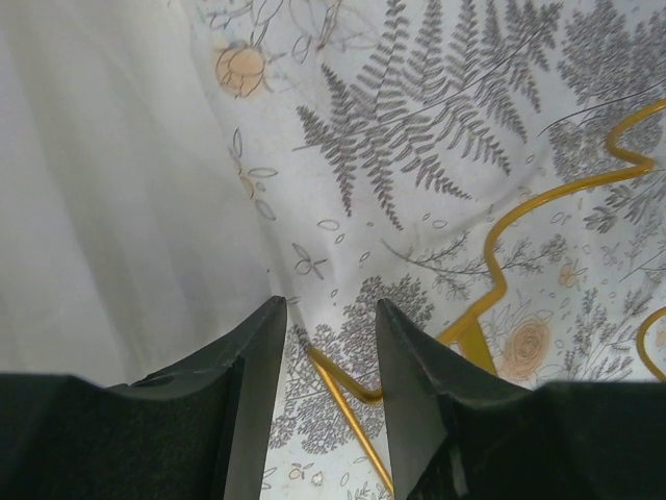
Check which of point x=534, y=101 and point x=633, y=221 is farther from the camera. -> Point x=633, y=221
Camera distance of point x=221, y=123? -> 15 centimetres
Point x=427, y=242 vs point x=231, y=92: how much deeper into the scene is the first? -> 5 centimetres
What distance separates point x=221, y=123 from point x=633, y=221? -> 27 centimetres
